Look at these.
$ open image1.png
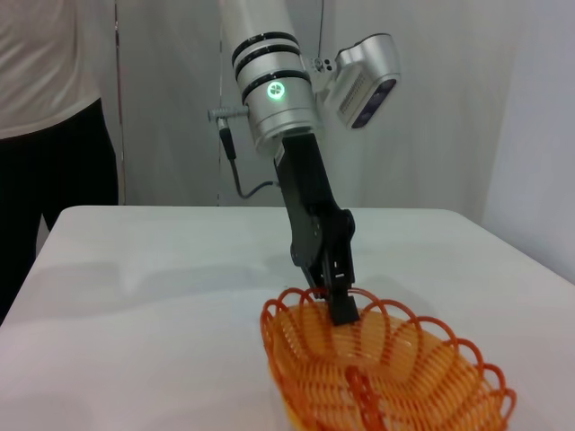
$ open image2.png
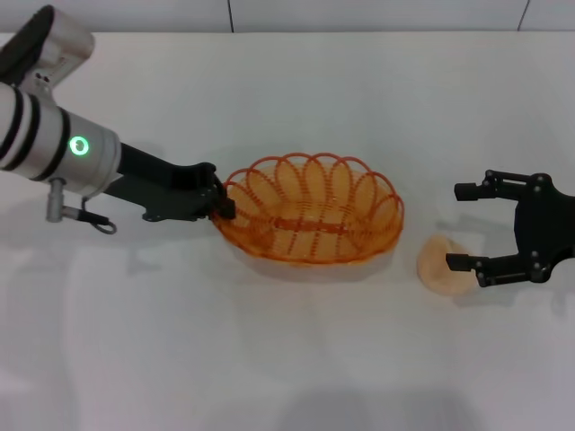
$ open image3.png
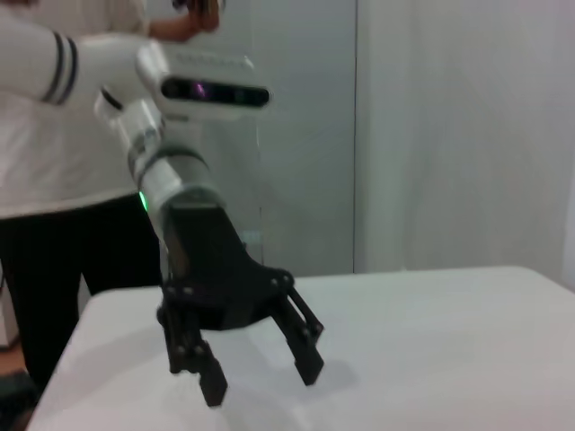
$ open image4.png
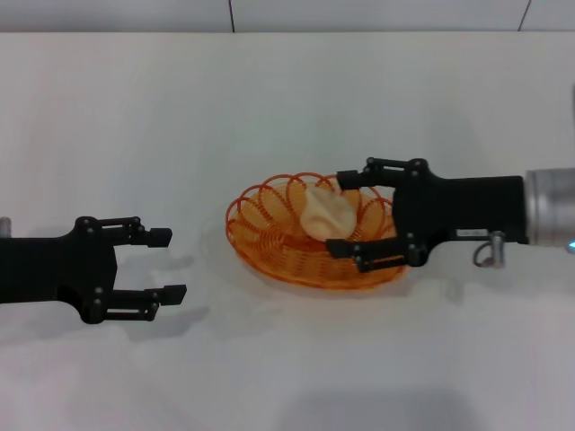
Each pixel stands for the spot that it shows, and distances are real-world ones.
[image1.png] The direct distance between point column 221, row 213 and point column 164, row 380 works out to 15.0 inches.
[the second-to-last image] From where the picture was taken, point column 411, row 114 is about 58.4 inches away.
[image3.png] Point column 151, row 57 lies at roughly 15.3 inches from the camera.
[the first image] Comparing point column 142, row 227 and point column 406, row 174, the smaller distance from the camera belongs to point column 142, row 227.
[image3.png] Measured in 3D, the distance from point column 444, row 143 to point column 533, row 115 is 12.9 inches.
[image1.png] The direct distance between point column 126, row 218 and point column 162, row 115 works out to 47.7 inches.
